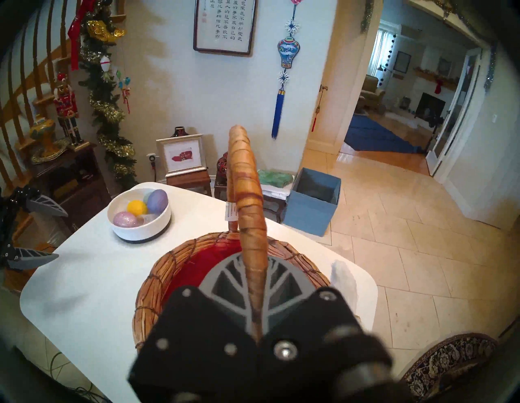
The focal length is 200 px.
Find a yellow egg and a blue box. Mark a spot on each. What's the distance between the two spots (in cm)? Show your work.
Yellow egg: at (136, 207), depth ≈ 40.4 cm
Blue box: at (313, 199), depth ≈ 131.7 cm
Gap across the image ≈ 63.8 cm
Depth gap = 131.7 - 40.4 = 91.3 cm
Straight-line distance = sqrt(gap across the image^2 + depth gap^2) = sqrt(63.8^2 + 91.3^2) = 111.4 cm
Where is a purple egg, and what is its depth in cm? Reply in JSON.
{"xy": [125, 220], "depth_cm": 37.3}
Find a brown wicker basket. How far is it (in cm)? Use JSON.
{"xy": [244, 192], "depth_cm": 10.9}
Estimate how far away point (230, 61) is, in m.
1.179
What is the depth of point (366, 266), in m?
1.314
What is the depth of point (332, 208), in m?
1.305
